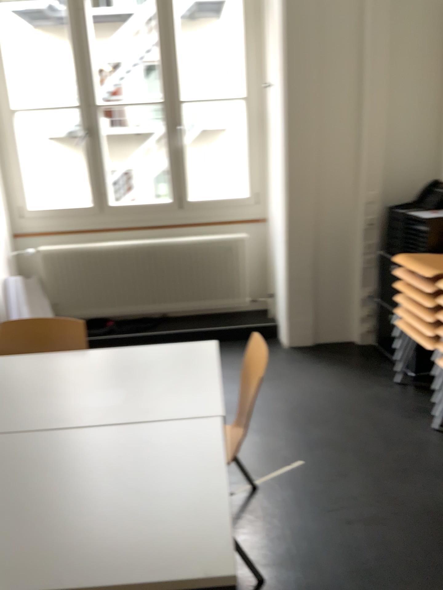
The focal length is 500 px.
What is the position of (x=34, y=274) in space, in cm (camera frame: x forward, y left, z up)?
(392, 147, 11)

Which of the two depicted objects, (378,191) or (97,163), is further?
(97,163)

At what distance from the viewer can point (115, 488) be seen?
1.28m

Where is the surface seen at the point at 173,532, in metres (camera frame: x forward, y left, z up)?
(1.13, 0.11, -0.56)

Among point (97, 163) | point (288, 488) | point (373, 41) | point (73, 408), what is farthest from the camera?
point (97, 163)

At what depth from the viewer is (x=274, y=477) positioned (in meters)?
2.38

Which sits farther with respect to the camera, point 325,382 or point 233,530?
point 325,382

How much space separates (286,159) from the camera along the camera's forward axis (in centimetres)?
337

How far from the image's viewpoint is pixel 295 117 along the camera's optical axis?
130 inches

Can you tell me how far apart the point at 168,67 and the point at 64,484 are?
320cm

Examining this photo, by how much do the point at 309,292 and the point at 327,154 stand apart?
100 centimetres

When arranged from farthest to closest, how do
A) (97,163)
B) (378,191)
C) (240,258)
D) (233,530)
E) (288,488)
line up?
(240,258), (97,163), (378,191), (288,488), (233,530)

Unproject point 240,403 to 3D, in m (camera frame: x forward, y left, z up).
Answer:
(2.02, -0.08, -0.47)

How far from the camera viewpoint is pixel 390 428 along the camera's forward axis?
2713mm

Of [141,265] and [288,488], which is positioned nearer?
[288,488]

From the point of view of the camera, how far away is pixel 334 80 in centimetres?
327

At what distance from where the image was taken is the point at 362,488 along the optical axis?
2279 millimetres

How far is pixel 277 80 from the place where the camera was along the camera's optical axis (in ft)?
10.5

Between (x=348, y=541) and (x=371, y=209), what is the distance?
2.29 m

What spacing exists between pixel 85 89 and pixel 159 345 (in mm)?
2390

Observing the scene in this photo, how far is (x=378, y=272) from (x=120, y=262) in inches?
78.3

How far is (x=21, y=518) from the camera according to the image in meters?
1.20

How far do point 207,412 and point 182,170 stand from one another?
2.64 meters
